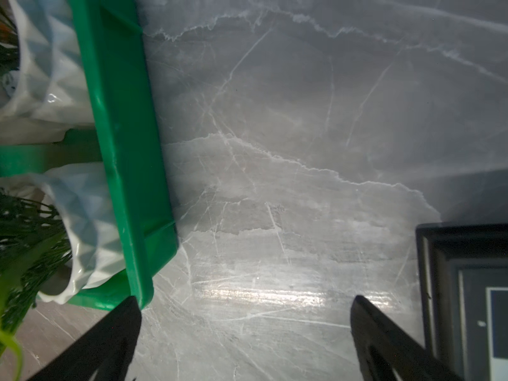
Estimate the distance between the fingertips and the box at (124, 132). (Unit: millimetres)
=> roughly 134 millimeters
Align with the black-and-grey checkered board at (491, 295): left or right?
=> right
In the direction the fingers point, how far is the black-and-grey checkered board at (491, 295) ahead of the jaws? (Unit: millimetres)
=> roughly 8 millimeters
